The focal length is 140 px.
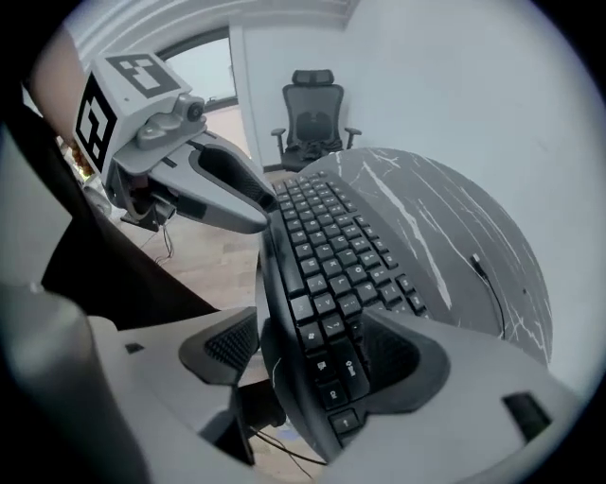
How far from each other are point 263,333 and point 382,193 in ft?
0.95

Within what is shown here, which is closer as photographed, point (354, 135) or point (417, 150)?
point (417, 150)

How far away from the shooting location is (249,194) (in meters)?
0.16

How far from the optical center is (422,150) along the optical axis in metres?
0.56

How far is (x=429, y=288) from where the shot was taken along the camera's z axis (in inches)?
4.11

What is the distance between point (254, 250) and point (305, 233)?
3.424ft

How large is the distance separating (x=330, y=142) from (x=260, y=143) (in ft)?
3.38

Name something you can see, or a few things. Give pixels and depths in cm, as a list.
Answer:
- keyboard (331,247): 13.6 cm

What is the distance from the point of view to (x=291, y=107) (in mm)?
978

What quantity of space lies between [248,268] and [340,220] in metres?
1.01

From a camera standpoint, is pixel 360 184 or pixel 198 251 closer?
pixel 360 184

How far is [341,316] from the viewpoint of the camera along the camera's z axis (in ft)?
0.33

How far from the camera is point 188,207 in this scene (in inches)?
3.33

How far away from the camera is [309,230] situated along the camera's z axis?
0.17 m

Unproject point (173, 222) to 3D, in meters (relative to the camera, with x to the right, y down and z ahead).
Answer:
(-1.600, -0.216, 1.370)

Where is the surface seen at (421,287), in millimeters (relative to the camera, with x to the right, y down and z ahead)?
(105, 43, 105)

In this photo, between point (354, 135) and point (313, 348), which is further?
point (354, 135)

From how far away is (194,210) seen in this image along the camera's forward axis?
0.09 metres
